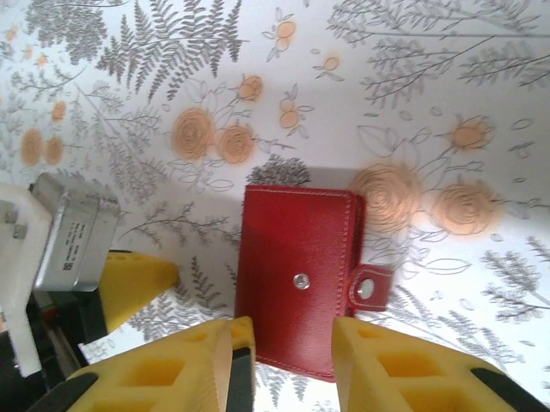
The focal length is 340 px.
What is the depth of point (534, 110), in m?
0.16
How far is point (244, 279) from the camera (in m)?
0.20
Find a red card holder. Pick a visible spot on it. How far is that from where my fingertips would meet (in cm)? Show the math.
Where the fingertips would meet: at (281, 333), depth: about 9.3 cm
Red card holder: at (302, 278), depth: about 18.5 cm
Forward = object depth - fingertip depth = 18.5 - 9.3 = 9.2 cm
Right of the fingertips: about 1.3 cm
Down from the fingertips: about 0.4 cm
Straight-line distance = sqrt(forward^2 + right^2 + down^2) = sqrt(9.2^2 + 1.3^2 + 0.4^2) = 9.3 cm
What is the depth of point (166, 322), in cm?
25.7
